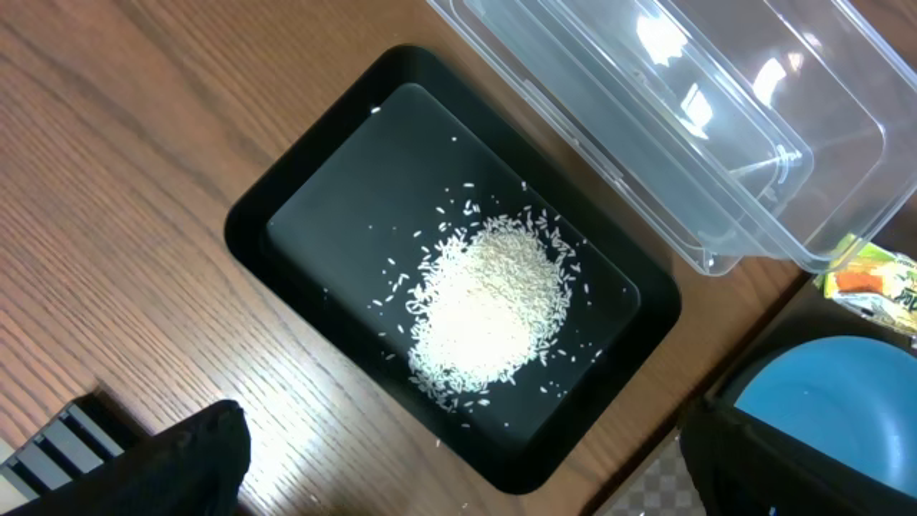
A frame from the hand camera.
How far is the black tray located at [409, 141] in front of your fingers, counting only the direction they point, in centimeters? Reply in plain English.
=> Around 28.1 centimeters to go.
How far should the hand move laterally to line up with the black tray, in centimeters? Reply in plain English.
=> I'd say 4.0 centimeters to the left.
